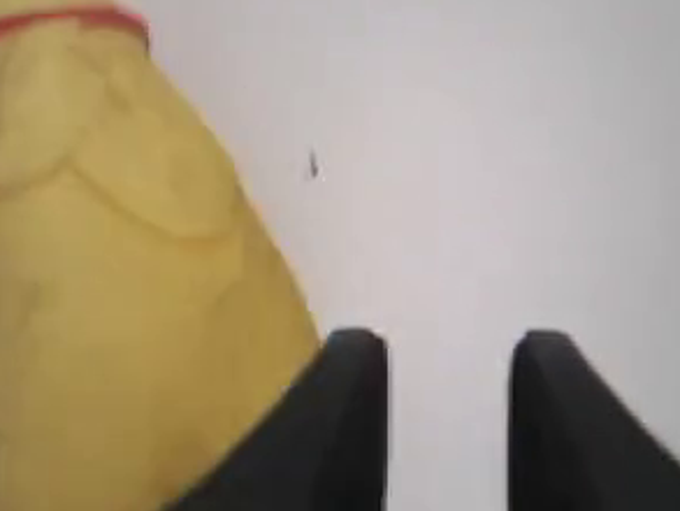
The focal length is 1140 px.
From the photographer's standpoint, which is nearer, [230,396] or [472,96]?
[230,396]

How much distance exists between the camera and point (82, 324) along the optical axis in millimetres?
228

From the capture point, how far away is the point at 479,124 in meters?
0.319

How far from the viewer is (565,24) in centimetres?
32.4

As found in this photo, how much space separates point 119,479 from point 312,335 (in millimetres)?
59

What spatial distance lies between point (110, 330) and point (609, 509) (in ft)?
0.524

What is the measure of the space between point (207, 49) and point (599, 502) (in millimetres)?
250

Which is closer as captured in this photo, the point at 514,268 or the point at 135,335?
the point at 135,335

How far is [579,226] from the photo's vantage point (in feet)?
1.048

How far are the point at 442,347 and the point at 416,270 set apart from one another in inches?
0.86

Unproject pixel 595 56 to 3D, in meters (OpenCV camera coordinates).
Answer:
(0.074, -0.057, 0.324)

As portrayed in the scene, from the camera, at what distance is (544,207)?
0.319m

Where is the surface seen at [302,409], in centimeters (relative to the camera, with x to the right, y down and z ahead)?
(-0.3, 1.3, 9.8)

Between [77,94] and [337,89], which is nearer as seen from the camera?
[77,94]

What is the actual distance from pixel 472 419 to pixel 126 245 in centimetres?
12.0

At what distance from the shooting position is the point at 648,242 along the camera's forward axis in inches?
12.62

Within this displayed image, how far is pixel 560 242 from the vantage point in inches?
12.54

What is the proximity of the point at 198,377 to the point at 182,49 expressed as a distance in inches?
4.48

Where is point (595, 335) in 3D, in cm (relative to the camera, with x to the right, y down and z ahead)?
(7.1, 2.2, 31.7)

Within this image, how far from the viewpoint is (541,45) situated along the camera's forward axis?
323mm

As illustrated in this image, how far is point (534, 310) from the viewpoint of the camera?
316 mm
